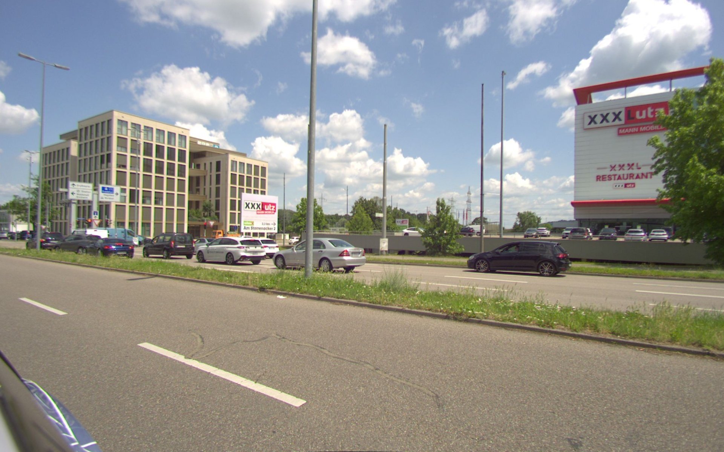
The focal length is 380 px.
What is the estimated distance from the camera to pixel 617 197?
224ft

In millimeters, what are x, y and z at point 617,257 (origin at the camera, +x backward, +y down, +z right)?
(-24773, 2065, 17170)

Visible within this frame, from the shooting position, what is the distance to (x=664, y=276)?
14.8 metres

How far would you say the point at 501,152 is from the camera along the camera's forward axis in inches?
1163

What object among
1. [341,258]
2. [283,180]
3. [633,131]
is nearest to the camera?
[341,258]

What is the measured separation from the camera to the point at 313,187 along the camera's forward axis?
9.46 meters

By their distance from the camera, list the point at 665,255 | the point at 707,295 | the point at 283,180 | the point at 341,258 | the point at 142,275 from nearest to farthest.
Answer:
the point at 707,295 → the point at 142,275 → the point at 341,258 → the point at 665,255 → the point at 283,180

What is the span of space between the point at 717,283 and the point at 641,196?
65.3m

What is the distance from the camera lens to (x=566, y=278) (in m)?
14.5

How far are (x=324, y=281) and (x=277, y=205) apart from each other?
37.1m

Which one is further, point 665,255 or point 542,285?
point 665,255

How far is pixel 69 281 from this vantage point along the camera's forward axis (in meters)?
11.5

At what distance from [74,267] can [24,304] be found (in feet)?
31.3

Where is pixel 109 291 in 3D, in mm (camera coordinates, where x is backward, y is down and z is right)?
(-9408, 1626, -6173)

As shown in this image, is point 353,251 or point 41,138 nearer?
point 353,251

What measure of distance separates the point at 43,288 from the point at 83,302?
334cm

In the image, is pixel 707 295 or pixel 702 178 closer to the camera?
pixel 707 295

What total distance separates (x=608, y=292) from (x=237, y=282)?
9944 mm

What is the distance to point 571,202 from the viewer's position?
67.3m

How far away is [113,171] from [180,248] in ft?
225

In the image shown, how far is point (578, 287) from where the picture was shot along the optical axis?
1137 cm

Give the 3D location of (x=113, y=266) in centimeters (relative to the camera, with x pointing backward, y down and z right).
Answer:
(-1462, 158, -943)

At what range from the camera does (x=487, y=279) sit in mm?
13299
